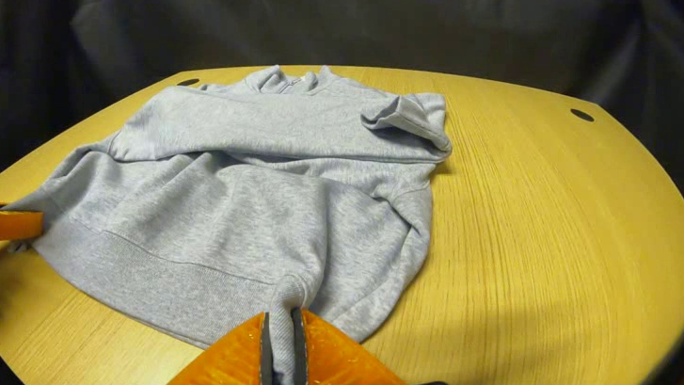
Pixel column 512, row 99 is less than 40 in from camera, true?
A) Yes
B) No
A

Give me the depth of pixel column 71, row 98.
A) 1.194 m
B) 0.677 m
B

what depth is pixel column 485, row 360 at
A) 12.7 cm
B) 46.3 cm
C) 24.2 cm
A

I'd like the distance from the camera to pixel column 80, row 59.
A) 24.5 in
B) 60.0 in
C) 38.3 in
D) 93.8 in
A

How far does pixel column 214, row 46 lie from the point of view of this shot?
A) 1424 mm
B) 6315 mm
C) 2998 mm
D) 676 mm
D

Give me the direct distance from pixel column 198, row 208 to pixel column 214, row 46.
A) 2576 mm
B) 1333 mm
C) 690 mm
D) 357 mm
C

